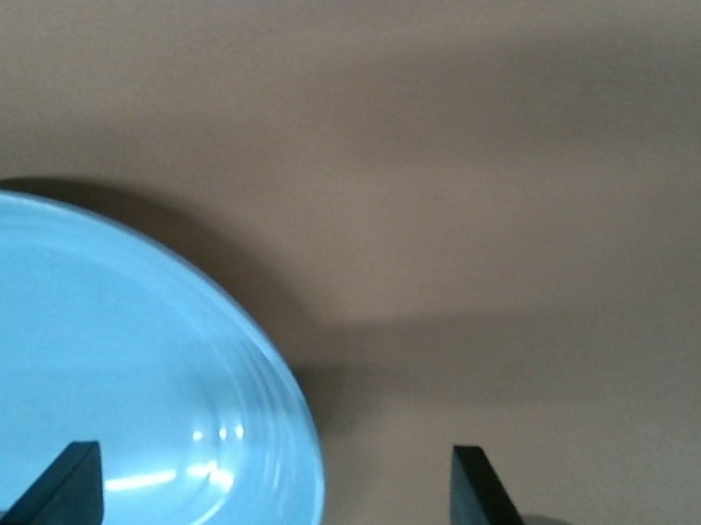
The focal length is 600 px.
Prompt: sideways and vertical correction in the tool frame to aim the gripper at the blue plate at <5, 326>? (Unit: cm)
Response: 9.7cm to the left and 2.7cm up

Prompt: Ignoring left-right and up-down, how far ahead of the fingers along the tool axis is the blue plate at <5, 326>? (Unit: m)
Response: 0.043m

